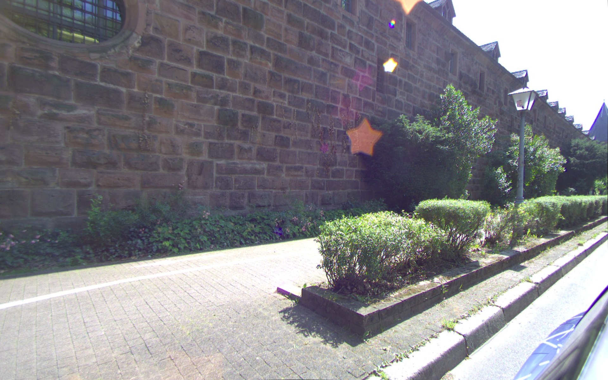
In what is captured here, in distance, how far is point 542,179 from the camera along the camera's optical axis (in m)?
21.5

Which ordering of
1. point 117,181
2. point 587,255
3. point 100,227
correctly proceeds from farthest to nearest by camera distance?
point 587,255
point 117,181
point 100,227

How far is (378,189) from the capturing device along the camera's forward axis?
1203cm

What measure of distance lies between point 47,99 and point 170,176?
2.44 metres

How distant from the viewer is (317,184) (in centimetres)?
988

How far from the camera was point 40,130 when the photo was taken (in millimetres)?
5420

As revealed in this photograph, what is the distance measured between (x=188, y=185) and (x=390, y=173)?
6.79 meters

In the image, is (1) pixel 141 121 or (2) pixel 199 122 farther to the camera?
(2) pixel 199 122

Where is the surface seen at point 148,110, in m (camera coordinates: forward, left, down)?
(6.56, 3.16, -1.54)

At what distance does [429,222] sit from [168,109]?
5653 mm

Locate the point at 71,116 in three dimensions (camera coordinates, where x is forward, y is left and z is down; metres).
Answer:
(5.70, 4.14, -1.23)

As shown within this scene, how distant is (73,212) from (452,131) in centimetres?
1092

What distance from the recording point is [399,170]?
1150cm

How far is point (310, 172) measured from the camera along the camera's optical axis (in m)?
9.65

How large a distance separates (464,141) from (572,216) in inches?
164

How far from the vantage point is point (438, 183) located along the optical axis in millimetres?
11544

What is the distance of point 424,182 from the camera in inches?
435

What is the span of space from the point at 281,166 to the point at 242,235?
9.28ft

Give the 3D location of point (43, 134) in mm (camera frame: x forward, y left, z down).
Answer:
(5439, 4439, -859)

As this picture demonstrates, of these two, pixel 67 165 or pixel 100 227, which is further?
pixel 67 165

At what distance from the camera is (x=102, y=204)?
6022mm

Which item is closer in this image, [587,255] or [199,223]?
[199,223]

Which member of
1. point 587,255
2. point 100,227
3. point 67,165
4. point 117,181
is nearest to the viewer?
point 100,227
